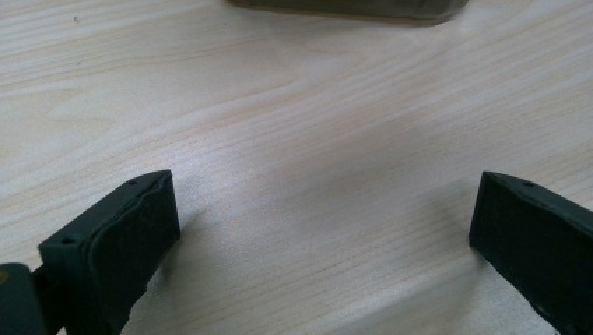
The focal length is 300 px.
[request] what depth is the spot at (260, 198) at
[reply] 10.2 centimeters
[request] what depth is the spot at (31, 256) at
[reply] 9.5 centimeters
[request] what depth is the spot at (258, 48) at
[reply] 13.4 centimeters
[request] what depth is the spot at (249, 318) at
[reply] 8.6 centimeters
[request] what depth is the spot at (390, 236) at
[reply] 9.6 centimeters
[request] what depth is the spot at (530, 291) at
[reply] 6.8 centimeters
